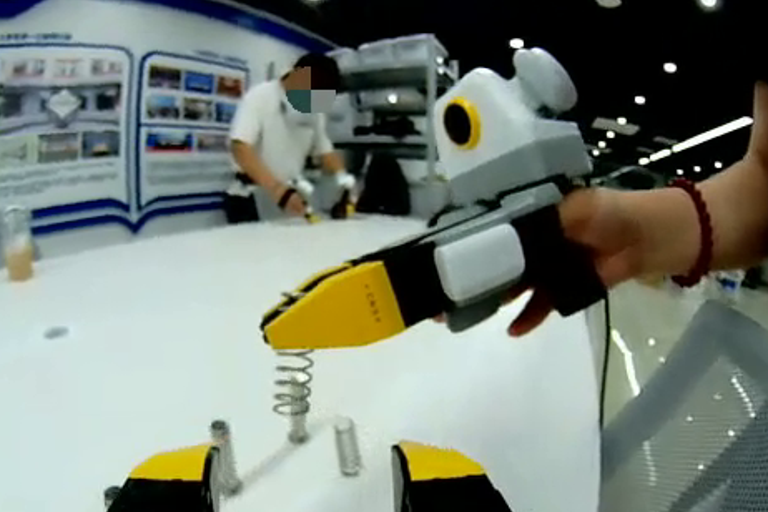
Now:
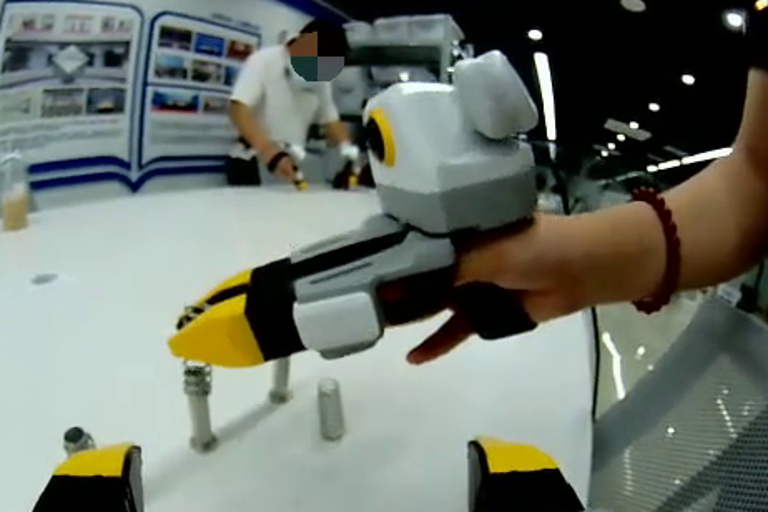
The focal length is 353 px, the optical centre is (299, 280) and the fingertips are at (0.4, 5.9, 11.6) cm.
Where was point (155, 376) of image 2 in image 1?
[177, 428]
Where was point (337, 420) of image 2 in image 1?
[354, 456]
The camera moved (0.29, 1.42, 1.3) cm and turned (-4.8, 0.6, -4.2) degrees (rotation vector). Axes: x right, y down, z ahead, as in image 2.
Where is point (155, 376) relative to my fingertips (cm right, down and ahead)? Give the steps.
In image 1: (177, 428)
Lens distortion: too large to triangulate
Estimated depth ≈ 25.5 cm
Right of the camera ≈ -11.3 cm
Down from the camera ≈ 7.5 cm
Offset = (right, down, depth) − fingertips = (-11.3, 7.5, 25.5) − (0.4, 5.9, 11.6) = (-11.7, 1.6, 13.9) cm
Between the fingers? no
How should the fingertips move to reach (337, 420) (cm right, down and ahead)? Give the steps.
In image 1: (354, 456)
Lens distortion: too large to triangulate
Estimated depth ≈ 22.3 cm
Right of the camera ≈ 2.6 cm
Down from the camera ≈ 9.4 cm
Offset = (right, down, depth) − fingertips = (2.6, 9.4, 22.3) − (0.4, 5.9, 11.6) = (2.2, 3.5, 10.7) cm
Between the fingers? no
